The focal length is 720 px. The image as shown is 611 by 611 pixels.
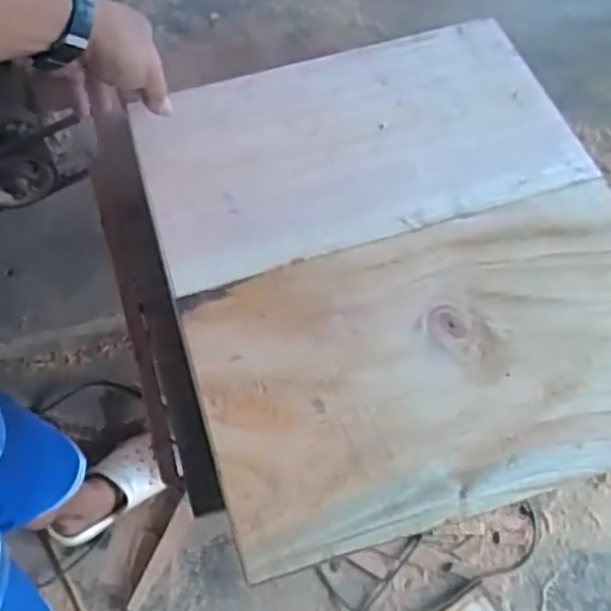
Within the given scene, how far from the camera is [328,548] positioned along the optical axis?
545 millimetres

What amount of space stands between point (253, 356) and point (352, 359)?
0.082m

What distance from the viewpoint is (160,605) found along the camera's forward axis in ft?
4.113

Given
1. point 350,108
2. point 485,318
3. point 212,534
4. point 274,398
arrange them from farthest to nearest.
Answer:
point 212,534 > point 350,108 > point 485,318 > point 274,398

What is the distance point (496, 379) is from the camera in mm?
626

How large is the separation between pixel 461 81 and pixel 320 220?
0.214 meters

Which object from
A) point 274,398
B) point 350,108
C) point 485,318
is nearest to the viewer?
point 274,398

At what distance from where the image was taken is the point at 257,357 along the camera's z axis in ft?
1.963

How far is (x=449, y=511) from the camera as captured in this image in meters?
0.575

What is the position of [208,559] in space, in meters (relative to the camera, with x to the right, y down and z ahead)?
(-0.183, 0.478, 1.318)

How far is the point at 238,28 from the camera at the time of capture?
763 mm

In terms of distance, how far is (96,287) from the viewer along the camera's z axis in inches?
50.10

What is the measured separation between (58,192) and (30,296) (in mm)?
198

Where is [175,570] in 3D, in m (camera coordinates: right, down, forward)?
(-0.241, 0.495, 1.292)

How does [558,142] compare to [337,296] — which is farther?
[558,142]

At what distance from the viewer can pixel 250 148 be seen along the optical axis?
2.218 feet

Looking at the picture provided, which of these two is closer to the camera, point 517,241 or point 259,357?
point 259,357

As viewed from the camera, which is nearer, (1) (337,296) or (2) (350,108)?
(1) (337,296)

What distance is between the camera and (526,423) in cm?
61.6

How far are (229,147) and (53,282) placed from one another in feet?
2.361

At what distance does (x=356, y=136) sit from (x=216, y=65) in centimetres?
15.8

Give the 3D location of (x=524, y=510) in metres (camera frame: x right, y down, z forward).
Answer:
(0.415, 0.399, 1.448)
